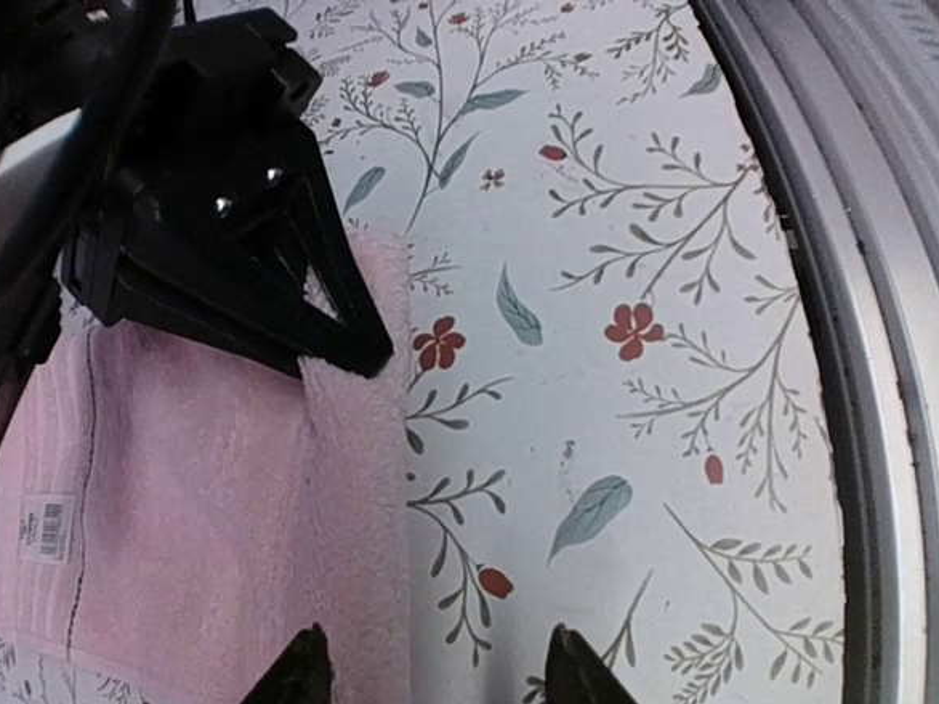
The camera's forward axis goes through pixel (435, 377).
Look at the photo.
How would the fingertips need to move, in inches along the camera axes x right, y down, z forward, to reach the white tag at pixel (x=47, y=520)? Give x, y, z.

-7.0, 0.5, 4.2

Compute the position of the thick lip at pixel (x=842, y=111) relative to the camera in inches. Axis convention: x right, y down, z forward.

6.4, -4.2, 6.3

